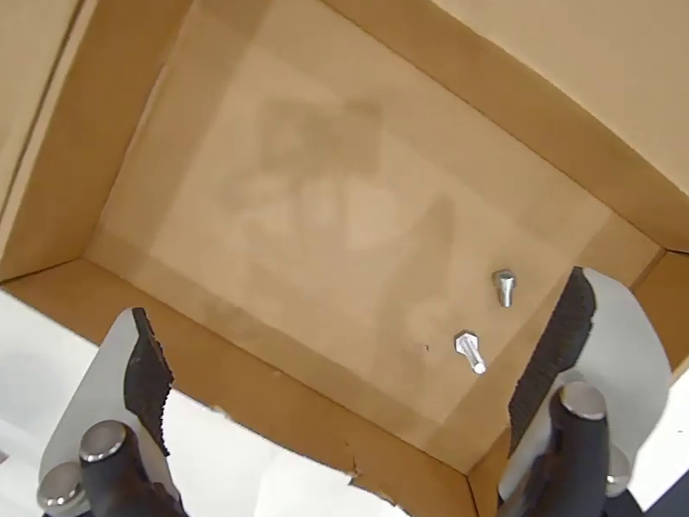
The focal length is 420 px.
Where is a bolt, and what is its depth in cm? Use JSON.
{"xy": [467, 343], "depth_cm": 26.1}
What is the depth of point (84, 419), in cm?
8.7
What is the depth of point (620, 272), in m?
0.25
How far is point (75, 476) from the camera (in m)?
0.08
